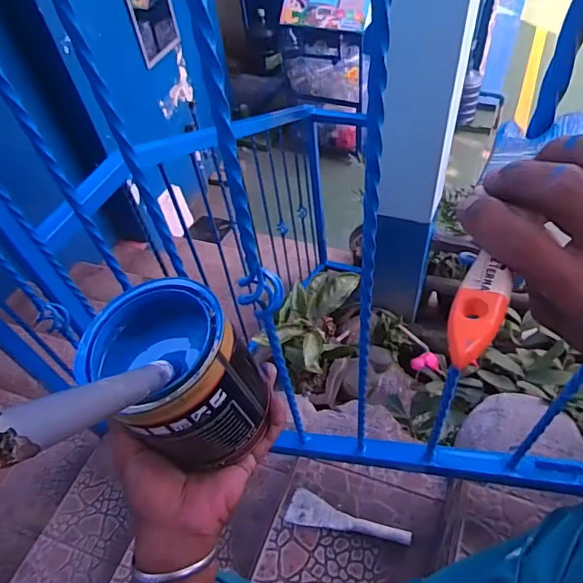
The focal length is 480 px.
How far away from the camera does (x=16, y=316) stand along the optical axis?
0.954m

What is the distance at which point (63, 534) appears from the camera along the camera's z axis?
1.277 m

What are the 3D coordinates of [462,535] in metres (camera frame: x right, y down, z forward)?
(0.269, 0.385, 0.718)

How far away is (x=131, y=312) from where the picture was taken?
1.216 ft

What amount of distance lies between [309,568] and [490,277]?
0.833 m

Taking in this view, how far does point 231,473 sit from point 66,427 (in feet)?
0.714

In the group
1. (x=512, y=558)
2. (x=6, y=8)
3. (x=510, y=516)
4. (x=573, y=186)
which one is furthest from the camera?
(x=510, y=516)

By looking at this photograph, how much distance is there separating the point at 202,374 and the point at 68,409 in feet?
0.396

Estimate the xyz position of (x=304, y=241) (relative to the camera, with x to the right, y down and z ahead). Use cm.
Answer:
(6.9, -24.8, 240.0)

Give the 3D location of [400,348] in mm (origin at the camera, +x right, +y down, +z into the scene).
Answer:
(630, 332, 2695)

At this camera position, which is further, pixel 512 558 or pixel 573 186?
pixel 512 558

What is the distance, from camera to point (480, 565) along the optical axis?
2.129 ft

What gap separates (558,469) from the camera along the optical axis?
63.8cm

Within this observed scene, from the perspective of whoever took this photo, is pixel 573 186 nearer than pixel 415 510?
Yes

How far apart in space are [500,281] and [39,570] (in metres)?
1.472

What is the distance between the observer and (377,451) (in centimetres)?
82.0

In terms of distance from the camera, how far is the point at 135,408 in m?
0.298

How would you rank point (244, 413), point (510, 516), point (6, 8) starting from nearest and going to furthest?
1. point (244, 413)
2. point (6, 8)
3. point (510, 516)

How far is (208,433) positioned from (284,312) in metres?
1.422

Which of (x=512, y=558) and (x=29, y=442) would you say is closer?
(x=29, y=442)

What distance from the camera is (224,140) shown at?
38.9 centimetres

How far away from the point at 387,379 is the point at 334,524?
1.668 metres

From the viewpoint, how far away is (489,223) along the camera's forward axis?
0.217 m
